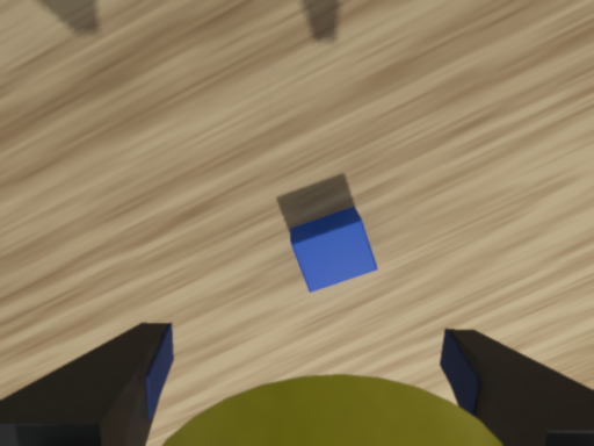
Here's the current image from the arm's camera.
Looking at this photo, what's the depth of the block seen at (332,249)?
(A) 22.7cm (B) 36.5cm
(A) 22.7cm
What's the distance from my viewpoint to pixel (43,168)?
(A) 9.1cm (B) 23.4cm (C) 14.6cm (D) 37.5cm
(B) 23.4cm
Please determine how far apart pixel (247,172) and the block seen at (332,249) are.
(A) 19.4cm (B) 12.9cm (C) 8.6cm (D) 5.7cm
(D) 5.7cm
